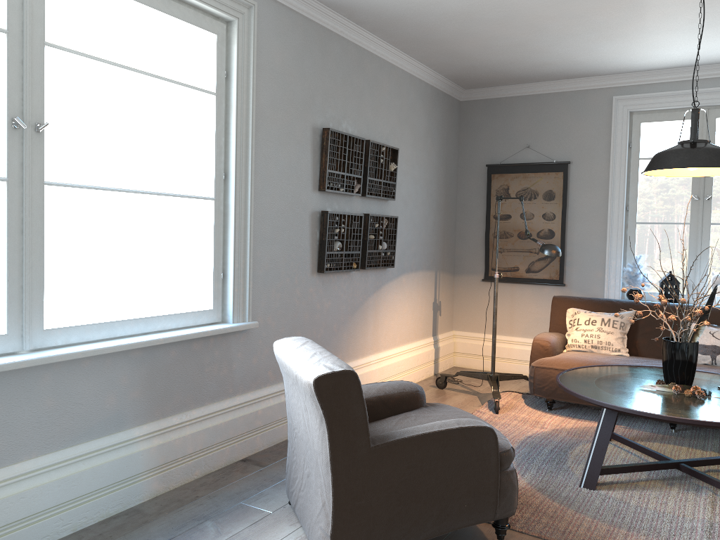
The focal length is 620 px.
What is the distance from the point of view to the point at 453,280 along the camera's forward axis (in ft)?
20.5

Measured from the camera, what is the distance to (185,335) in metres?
3.09

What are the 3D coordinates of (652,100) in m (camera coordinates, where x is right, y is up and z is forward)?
(2.49, 1.41, 5.31)

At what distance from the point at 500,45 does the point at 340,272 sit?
210cm

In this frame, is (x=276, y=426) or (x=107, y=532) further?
(x=276, y=426)

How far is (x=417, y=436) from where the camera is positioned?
2357mm

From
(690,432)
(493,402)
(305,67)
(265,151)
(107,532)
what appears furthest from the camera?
(493,402)

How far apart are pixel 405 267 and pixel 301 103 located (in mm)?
1878

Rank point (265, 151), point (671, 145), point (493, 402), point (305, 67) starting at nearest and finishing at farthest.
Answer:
1. point (265, 151)
2. point (305, 67)
3. point (493, 402)
4. point (671, 145)

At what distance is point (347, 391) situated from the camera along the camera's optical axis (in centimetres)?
226

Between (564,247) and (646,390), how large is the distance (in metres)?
2.51

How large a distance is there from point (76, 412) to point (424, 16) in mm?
3155

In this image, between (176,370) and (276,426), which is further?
(276,426)

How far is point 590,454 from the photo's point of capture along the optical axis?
3.23 m

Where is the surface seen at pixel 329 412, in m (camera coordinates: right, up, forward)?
(-0.11, -0.53, 2.25)

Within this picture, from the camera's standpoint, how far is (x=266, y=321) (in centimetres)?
373

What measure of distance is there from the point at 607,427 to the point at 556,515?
591 millimetres

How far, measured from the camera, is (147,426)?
2.97m

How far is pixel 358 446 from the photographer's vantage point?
2279mm

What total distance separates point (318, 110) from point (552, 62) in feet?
7.15

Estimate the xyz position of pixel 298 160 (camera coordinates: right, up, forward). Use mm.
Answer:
(-388, 664, 3933)

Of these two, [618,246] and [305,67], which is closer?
[305,67]

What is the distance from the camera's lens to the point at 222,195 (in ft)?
11.2
